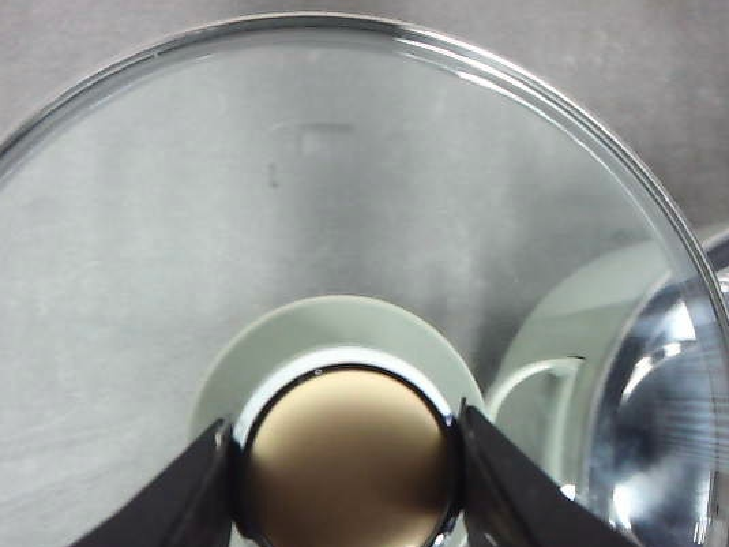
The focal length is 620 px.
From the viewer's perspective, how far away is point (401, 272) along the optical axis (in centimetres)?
38.6

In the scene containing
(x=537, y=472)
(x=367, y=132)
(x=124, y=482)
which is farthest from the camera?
(x=367, y=132)

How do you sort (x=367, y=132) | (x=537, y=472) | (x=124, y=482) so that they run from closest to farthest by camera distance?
(x=537, y=472)
(x=124, y=482)
(x=367, y=132)

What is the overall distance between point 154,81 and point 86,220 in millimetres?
231

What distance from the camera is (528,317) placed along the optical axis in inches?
14.37

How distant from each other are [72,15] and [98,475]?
28.4 cm

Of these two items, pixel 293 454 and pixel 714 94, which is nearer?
pixel 293 454

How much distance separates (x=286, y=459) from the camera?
0.368 ft

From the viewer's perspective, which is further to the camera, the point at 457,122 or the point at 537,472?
the point at 457,122

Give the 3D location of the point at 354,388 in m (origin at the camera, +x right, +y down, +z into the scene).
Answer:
(-0.002, 0.021, 0.115)

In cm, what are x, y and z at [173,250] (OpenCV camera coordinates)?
(-11.6, -1.4, 37.7)

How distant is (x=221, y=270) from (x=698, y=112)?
32.7cm

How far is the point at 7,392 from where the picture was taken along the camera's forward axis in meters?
0.36

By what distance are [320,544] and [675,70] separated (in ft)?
1.37

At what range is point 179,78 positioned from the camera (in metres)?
0.39

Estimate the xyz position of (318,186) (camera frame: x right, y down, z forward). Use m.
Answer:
(-0.029, -0.055, 0.391)

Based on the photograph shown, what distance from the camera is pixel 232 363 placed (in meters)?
0.14

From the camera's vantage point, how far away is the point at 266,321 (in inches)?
5.42

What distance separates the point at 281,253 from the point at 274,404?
0.27 metres

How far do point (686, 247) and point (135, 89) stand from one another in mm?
164

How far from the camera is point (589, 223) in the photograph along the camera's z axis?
39.7 centimetres

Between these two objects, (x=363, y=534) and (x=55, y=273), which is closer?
(x=363, y=534)

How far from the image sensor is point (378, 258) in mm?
387
